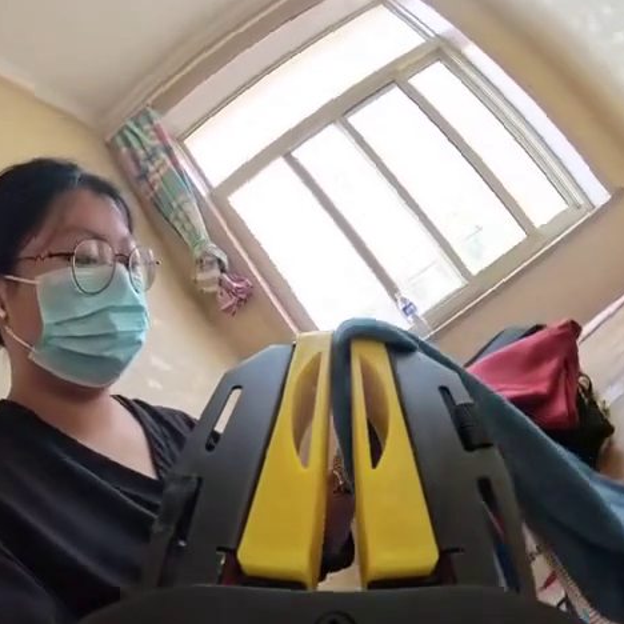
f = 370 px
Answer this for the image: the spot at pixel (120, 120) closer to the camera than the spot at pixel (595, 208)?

no

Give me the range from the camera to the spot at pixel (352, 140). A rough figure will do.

2.1 meters

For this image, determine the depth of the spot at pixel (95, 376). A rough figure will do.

0.3 meters

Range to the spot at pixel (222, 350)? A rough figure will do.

1.9 meters

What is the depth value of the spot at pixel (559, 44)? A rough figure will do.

1.5 meters

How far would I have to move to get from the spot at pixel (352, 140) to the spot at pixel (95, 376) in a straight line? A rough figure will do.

2.1 meters

